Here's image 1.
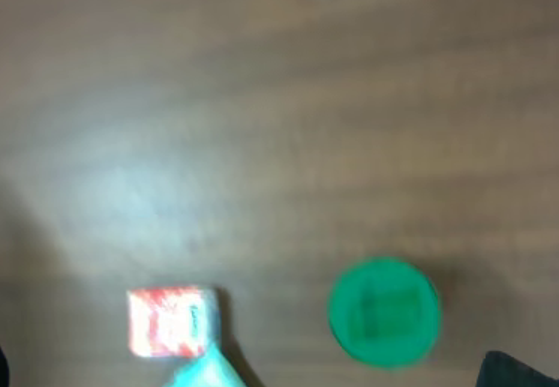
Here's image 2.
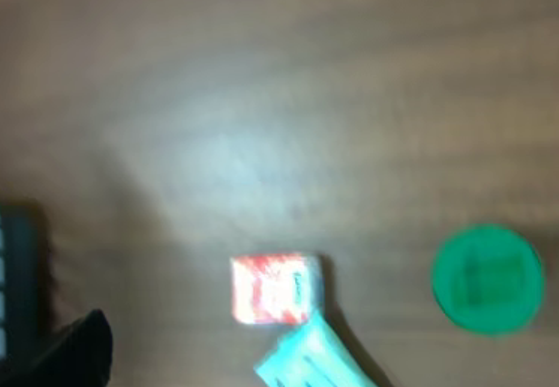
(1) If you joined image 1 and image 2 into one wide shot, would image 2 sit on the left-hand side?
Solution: yes
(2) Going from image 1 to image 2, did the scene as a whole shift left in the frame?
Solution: no
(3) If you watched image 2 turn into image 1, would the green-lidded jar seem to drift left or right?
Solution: left
